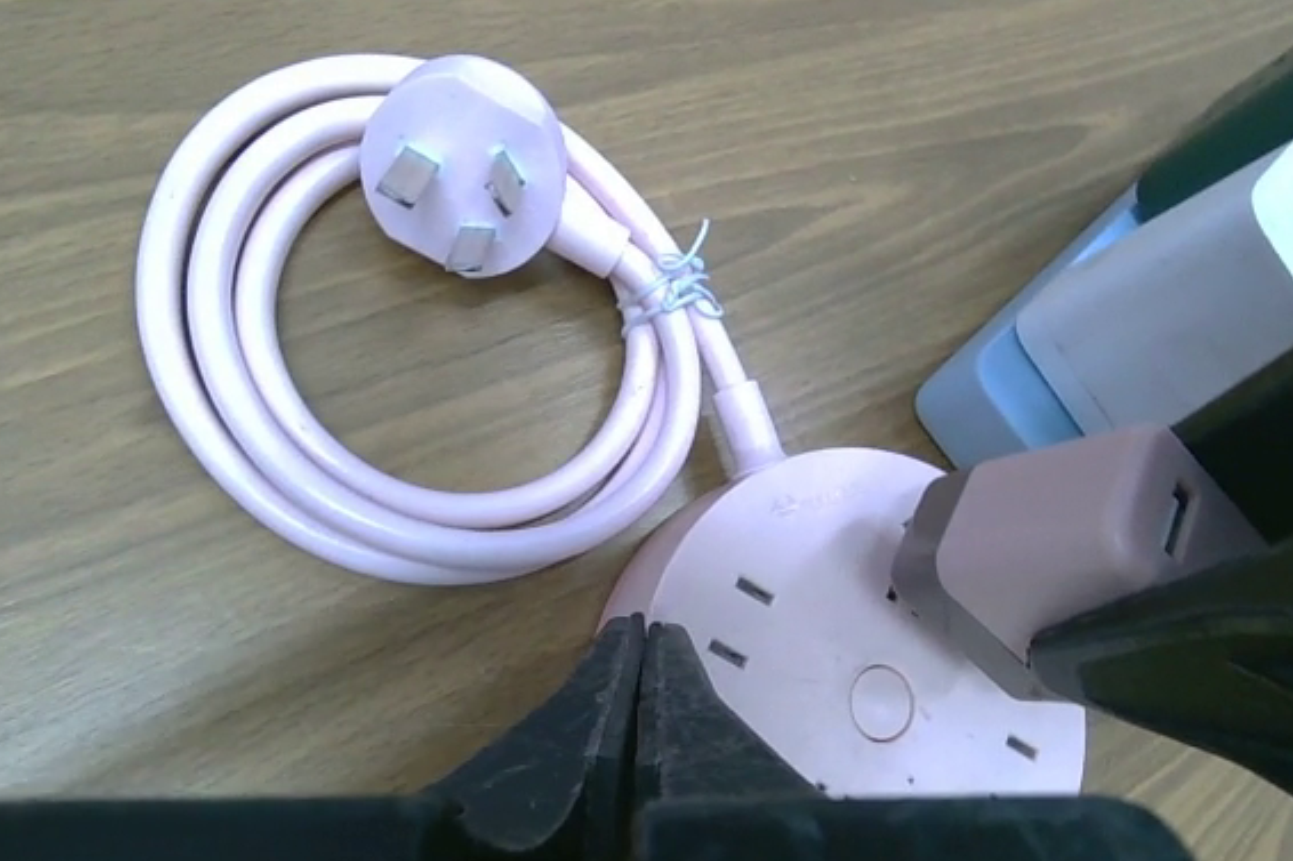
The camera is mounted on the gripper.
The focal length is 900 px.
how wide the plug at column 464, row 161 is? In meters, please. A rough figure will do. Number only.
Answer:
0.03
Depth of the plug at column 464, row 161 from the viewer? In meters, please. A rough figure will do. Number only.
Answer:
0.15
